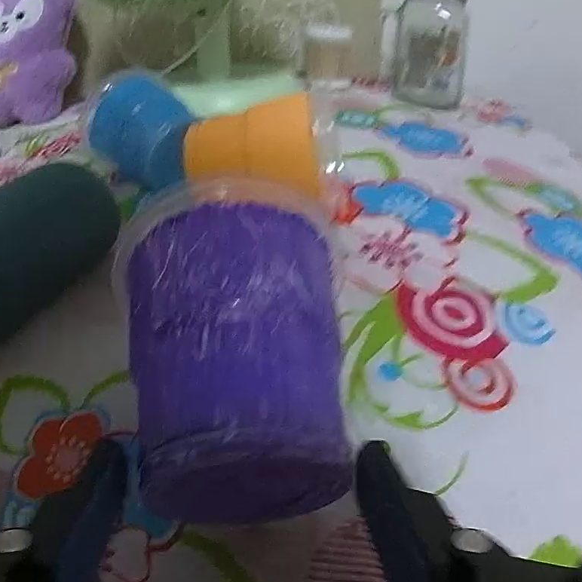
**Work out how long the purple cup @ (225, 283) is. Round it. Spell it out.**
Ten centimetres.

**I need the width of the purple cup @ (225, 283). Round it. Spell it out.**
Six centimetres.

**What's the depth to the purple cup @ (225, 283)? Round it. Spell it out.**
Eleven centimetres.

